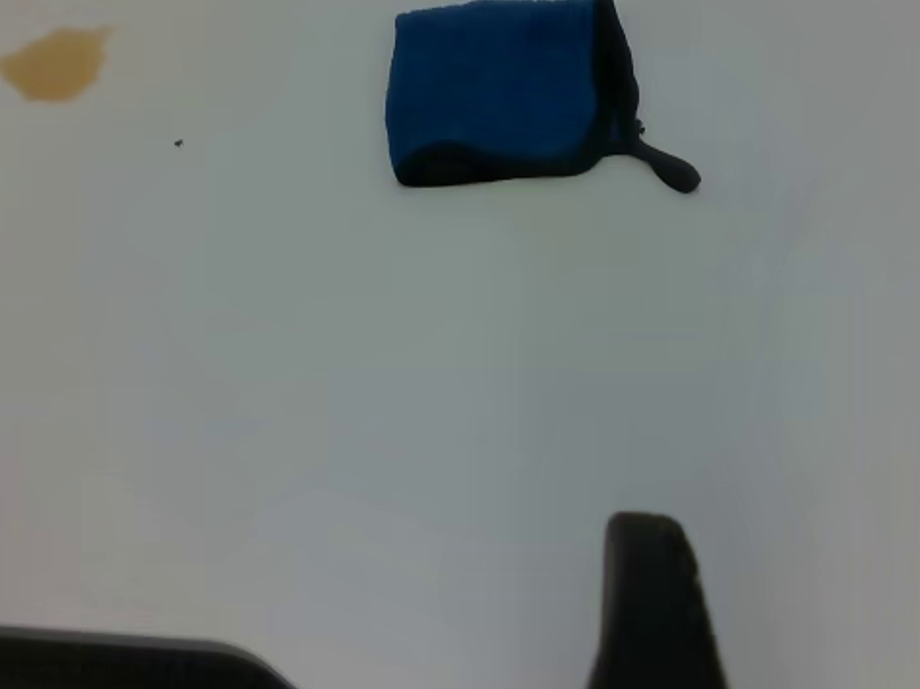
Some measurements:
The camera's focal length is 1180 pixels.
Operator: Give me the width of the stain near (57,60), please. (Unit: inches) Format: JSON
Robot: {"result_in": 2.1}
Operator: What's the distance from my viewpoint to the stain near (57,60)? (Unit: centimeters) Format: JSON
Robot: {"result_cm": 63.5}
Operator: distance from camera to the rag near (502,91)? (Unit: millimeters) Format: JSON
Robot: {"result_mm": 592}
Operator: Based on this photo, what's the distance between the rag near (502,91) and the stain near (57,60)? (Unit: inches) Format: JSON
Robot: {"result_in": 9.5}
